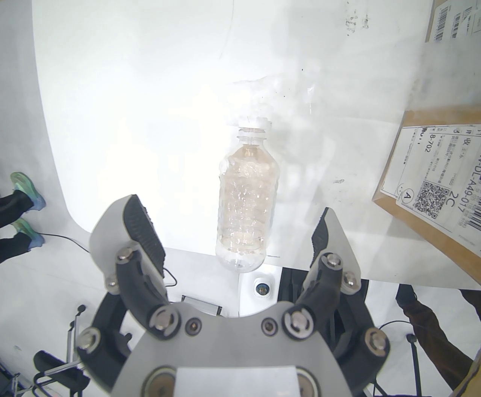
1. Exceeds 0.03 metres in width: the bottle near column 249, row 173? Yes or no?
Yes
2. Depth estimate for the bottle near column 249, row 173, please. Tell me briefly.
Approximately 0.181 metres.
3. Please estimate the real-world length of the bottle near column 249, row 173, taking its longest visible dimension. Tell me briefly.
About 0.175 metres.
